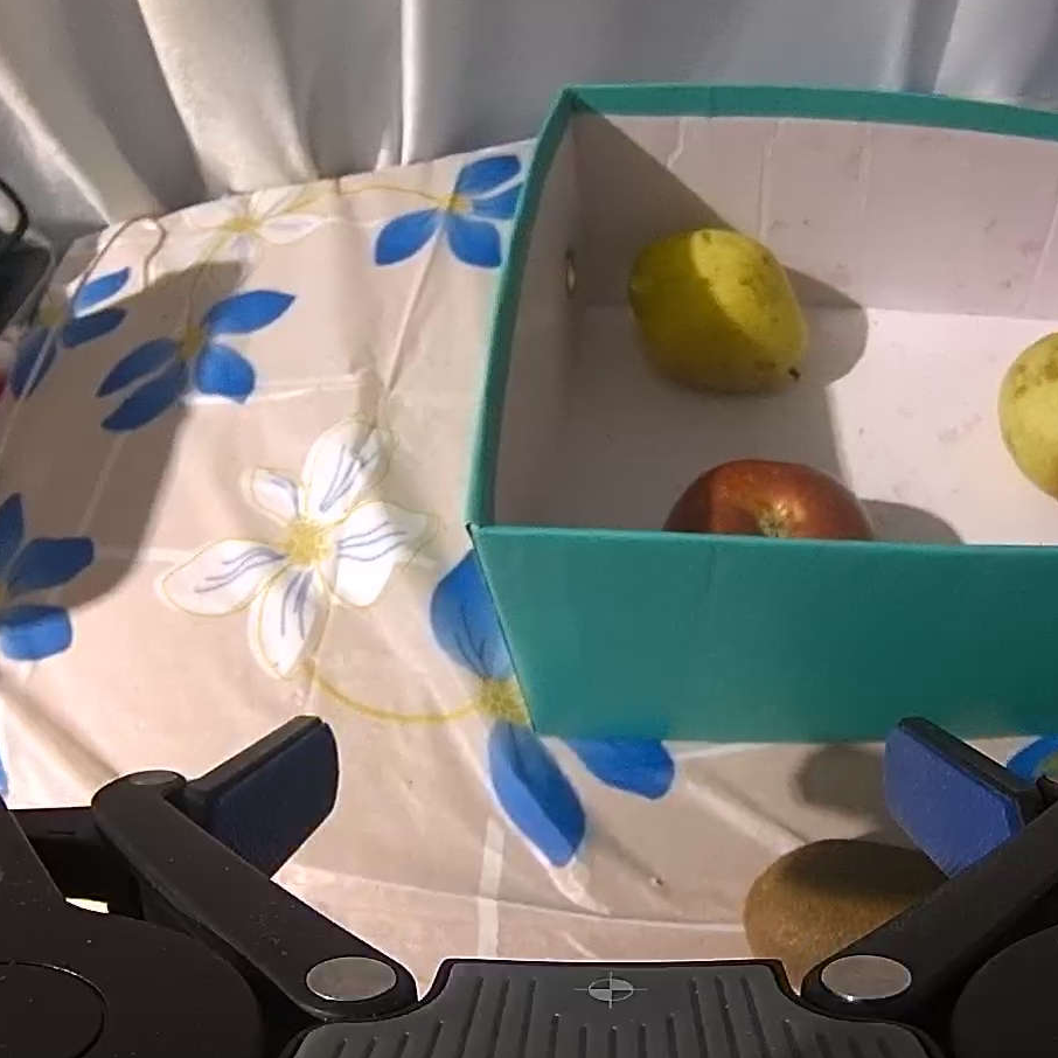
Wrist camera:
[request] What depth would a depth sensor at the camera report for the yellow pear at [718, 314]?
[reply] 31.1 cm
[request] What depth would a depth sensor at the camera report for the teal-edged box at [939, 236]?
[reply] 34.0 cm
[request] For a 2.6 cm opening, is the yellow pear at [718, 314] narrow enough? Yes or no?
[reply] No
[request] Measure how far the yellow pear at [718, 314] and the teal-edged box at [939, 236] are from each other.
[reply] 11.4 cm
